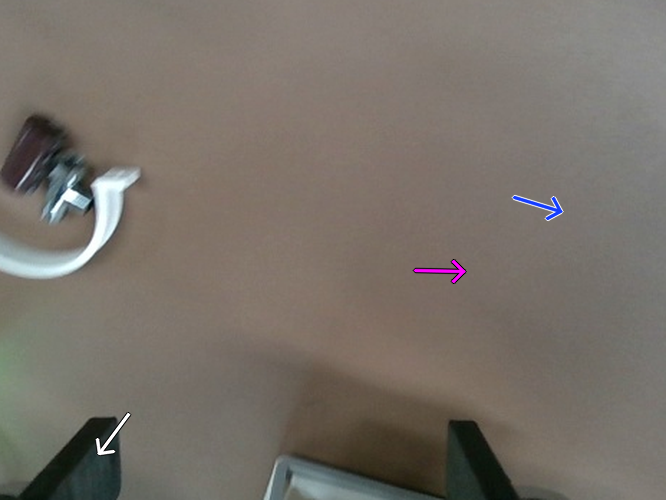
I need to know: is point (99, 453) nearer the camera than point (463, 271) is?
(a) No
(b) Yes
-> (b) Yes
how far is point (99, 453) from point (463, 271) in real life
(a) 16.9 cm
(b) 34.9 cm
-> (b) 34.9 cm
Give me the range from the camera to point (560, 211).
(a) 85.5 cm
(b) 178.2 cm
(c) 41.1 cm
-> (c) 41.1 cm
